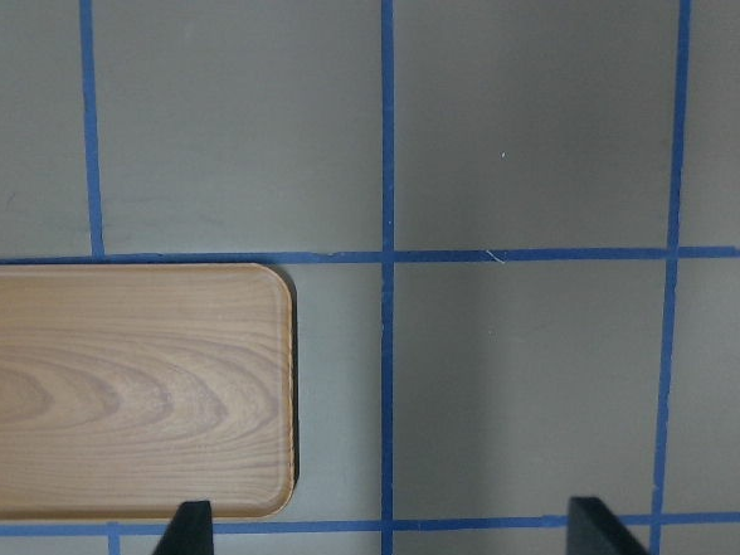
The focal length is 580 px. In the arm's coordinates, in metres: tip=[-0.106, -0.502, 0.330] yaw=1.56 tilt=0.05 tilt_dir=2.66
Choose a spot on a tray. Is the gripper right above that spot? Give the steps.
Tray: pixel (106, 390)
Where the gripper would land: (349, 344)
Error right in the picture ≈ -0.210 m
Error up in the picture ≈ -0.034 m
Picture right, in the arm's axes = (cos(yaw), sin(yaw)) = (cos(1.56), sin(1.56)) = (0.011, 1.000)
Picture up, in the arm's axes = (-sin(yaw), cos(yaw)) = (-1.000, 0.011)
Move = error right × picture right + error up × picture up = -0.210 × (0.011, 1.000) + (-0.034) × (-1.000, 0.011) = (0.032, -0.210) m
Target = tip + move = (-0.106, -0.502) + (0.032, -0.210) = (-0.074, -0.712) m
Length of the move = √(0.032² + (-0.210)²) = 0.212 m
Lined up (within 0.02 m)? 0.212 ≥ 0.02, so no
